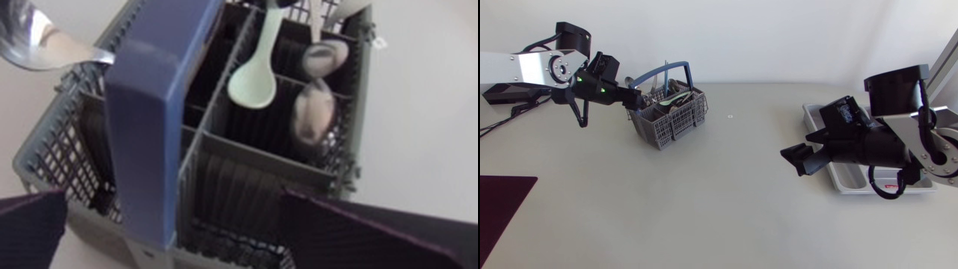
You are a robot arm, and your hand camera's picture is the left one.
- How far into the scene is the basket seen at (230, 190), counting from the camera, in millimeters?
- I'd say 220 millimeters.
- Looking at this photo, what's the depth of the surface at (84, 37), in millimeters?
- About 363 millimeters from the camera.
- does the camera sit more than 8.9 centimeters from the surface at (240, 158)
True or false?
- True.
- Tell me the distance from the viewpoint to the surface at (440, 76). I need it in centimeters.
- Around 39 centimeters.
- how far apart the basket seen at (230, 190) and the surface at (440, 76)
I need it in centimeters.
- roughly 30 centimeters
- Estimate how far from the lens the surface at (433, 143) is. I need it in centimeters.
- It's 34 centimeters away.
